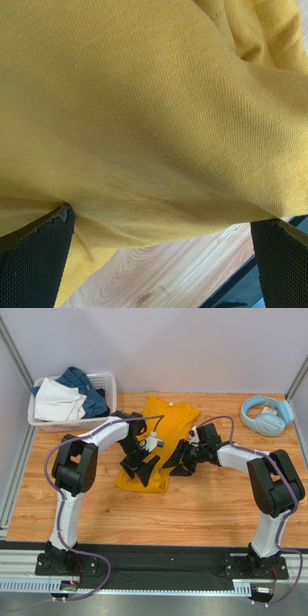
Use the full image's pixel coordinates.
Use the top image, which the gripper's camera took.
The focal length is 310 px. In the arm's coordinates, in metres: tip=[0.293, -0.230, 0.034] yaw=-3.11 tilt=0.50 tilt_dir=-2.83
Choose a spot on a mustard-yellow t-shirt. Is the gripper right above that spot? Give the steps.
Mustard-yellow t-shirt: pixel (104, 105)
Where the gripper would land: (160, 212)
Gap right in the picture ≈ -0.023 m
Gap up in the picture ≈ 0.068 m
Picture right, in the arm's axes = (cos(yaw), sin(yaw)) = (cos(-3.11), sin(-3.11)) = (-1.000, -0.032)
Picture up, in the arm's axes = (-sin(yaw), cos(yaw)) = (0.032, -1.000)
Move = gap right × picture right + gap up × picture up = -0.023 × (-1.000, -0.032) + 0.068 × (0.032, -1.000) = (0.025, -0.067) m
Target = tip + move = (0.293, -0.230) + (0.025, -0.067) = (0.318, -0.297) m
Distance to move = √(0.025² + (-0.067)²) = 0.072 m
Lined up (within 0.02 m)? 0.072 ≥ 0.02, so no
